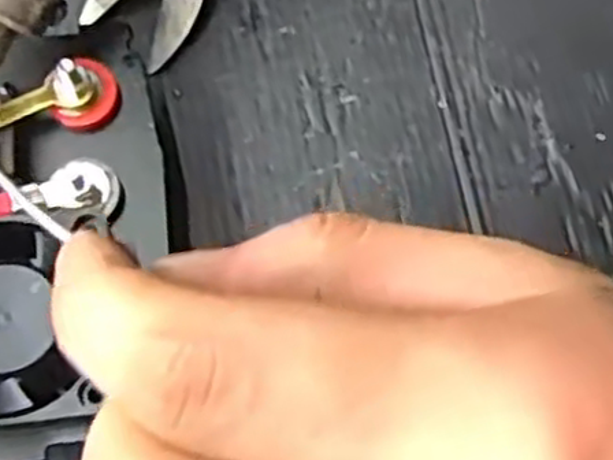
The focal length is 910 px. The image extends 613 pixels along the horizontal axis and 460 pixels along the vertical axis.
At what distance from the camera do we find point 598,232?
219mm

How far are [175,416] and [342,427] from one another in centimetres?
2.2

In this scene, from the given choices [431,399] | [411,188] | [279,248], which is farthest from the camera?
[411,188]

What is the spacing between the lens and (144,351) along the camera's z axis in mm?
122

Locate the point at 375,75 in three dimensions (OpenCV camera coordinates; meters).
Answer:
(0.018, -0.040, 0.233)

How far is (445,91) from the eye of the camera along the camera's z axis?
232 mm

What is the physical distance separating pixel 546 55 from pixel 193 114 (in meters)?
0.093

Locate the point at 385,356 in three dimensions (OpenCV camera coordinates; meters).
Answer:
(0.010, 0.016, 0.117)

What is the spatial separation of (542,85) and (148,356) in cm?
14.7

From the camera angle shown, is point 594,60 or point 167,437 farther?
point 594,60

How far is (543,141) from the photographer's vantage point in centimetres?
22.7

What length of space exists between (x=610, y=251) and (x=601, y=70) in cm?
4.9

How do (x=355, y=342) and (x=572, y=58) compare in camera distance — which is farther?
(x=572, y=58)

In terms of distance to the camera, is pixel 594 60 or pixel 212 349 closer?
pixel 212 349

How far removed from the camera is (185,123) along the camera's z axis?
0.231m

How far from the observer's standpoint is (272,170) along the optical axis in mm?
226

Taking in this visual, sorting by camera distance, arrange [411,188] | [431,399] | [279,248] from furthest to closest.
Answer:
[411,188] > [279,248] > [431,399]

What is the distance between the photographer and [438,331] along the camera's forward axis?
4.70 inches

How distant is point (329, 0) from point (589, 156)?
79 mm

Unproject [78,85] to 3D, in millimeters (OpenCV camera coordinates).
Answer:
(-50, -32, 200)

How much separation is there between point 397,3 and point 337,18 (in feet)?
0.054

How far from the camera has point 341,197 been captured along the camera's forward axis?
22.4 centimetres

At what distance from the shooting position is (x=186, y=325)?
0.400 ft
